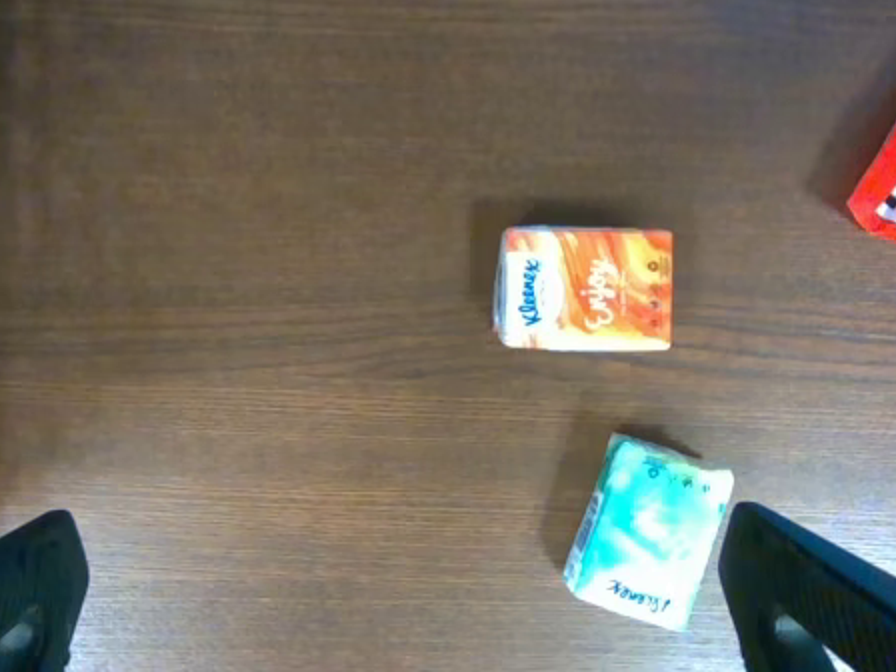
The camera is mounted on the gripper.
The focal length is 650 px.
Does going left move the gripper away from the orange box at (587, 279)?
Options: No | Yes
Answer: Yes
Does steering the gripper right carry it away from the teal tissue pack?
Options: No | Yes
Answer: No
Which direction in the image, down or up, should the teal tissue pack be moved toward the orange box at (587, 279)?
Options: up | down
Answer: up
